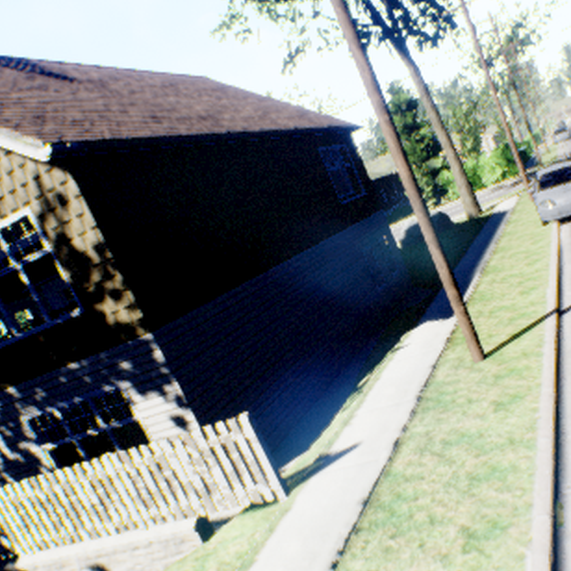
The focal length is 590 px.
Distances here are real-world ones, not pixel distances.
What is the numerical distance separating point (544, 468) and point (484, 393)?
2417 millimetres

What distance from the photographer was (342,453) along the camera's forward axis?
8198 millimetres

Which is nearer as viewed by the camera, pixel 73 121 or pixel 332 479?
pixel 332 479

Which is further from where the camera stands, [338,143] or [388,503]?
[338,143]

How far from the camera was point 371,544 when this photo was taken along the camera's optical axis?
5.66m

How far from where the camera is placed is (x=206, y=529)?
8.61m

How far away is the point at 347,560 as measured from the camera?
5586mm

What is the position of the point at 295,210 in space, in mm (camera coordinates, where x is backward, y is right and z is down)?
(-17614, 445, -2129)

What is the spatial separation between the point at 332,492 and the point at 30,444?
852 centimetres

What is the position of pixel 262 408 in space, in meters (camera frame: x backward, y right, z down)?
(-13.05, -0.41, 2.73)

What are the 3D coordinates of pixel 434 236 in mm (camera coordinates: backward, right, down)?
(-8983, 2359, -740)

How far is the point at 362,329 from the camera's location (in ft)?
61.7

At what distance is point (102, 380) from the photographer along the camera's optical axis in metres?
12.0

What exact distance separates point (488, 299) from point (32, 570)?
995 cm

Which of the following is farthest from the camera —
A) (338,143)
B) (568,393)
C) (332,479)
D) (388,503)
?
(338,143)

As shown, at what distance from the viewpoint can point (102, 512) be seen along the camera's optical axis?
30.4 ft

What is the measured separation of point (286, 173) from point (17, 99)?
723 centimetres

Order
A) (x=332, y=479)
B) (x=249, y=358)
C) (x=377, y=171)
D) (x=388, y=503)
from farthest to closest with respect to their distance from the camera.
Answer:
(x=377, y=171) > (x=249, y=358) > (x=332, y=479) > (x=388, y=503)

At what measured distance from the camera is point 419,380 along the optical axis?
961 centimetres

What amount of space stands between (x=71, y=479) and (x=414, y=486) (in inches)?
217

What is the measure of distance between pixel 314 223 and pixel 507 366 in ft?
34.9

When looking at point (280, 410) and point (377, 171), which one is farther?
point (377, 171)

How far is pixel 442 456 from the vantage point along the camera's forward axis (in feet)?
22.0
